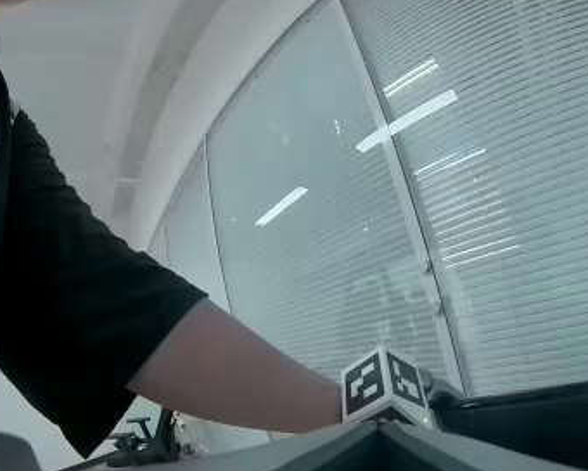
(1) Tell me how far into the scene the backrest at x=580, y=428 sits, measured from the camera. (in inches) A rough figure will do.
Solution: 4 inches
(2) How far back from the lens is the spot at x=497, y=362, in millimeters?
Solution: 433 millimeters
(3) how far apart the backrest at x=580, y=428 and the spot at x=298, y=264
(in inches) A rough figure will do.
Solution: 37 inches
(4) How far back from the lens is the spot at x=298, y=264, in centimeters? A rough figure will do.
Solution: 100 centimeters
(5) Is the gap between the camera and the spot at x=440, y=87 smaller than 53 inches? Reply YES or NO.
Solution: YES
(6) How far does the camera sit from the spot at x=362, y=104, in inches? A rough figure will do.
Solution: 32 inches
